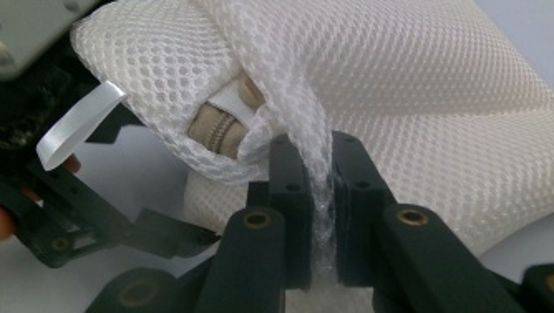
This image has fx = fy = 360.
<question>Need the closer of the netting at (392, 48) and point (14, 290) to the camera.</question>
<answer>the netting at (392, 48)</answer>
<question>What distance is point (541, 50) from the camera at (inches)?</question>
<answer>9.1 in</answer>
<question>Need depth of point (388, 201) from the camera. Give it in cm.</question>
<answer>7.8 cm</answer>
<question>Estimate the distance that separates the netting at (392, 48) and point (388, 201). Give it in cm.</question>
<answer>9.3 cm</answer>
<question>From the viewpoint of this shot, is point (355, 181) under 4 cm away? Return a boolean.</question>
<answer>false</answer>
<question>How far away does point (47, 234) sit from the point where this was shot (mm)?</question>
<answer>155 mm</answer>
